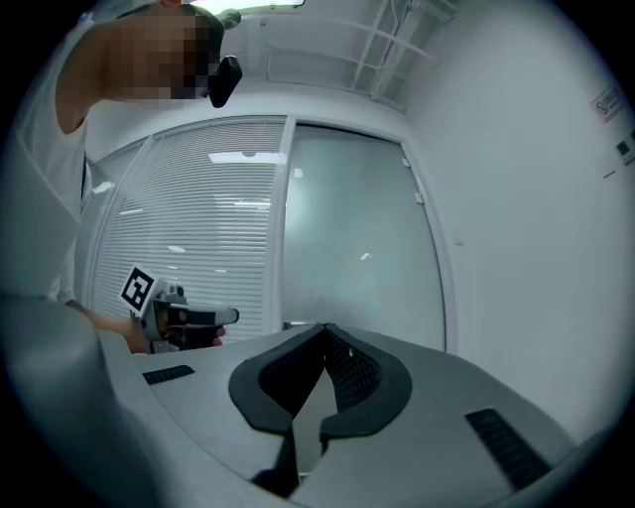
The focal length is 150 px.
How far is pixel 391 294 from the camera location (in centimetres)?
71.2

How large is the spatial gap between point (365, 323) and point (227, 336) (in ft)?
2.00

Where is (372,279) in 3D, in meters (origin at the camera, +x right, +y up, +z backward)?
(0.275, -0.149, -0.725)

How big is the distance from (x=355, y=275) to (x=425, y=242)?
1.723 ft

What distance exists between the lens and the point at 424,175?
3.095ft

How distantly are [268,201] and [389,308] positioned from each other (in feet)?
2.59

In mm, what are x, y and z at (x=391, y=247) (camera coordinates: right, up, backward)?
(409, 13, -786)

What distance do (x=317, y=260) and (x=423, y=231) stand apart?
712 millimetres

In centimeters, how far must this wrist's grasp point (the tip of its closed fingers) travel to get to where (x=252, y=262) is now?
54.1

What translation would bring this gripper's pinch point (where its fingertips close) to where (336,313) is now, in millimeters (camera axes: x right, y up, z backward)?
(93, -240, -553)

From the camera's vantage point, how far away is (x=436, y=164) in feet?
3.09

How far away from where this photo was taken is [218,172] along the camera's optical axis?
680 millimetres

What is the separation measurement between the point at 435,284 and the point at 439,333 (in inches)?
11.91

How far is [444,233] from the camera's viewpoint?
79.7cm

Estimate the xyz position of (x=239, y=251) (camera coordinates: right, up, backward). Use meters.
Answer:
(-0.329, -0.007, -0.585)

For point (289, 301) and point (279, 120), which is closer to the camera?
point (289, 301)

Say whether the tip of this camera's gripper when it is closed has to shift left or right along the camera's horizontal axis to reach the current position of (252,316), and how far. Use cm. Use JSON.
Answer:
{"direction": "left", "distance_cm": 24.7}

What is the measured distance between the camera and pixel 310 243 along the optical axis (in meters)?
0.74

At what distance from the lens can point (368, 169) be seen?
3.089 ft

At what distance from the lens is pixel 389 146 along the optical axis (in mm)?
1073

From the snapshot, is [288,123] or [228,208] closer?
[228,208]

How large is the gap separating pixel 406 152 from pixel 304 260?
1238 millimetres

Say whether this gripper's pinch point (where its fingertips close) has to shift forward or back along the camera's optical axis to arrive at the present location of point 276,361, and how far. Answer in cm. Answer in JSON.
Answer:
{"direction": "back", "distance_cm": 4.9}

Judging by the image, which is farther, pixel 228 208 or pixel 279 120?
pixel 279 120

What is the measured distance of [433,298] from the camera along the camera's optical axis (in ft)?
2.38
